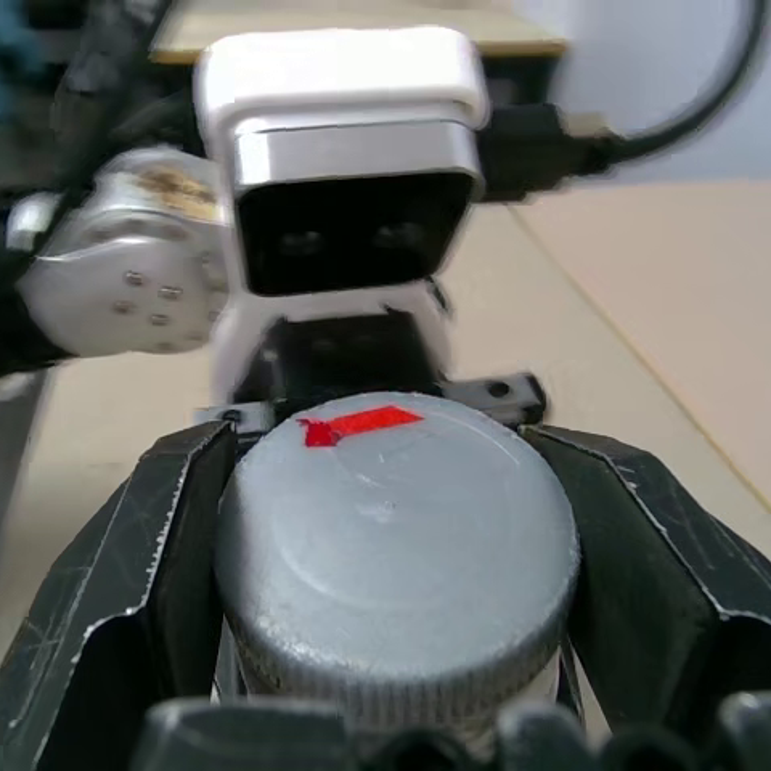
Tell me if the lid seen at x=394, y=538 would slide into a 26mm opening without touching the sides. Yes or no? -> no
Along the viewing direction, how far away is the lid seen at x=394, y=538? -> Maybe 7.9cm.
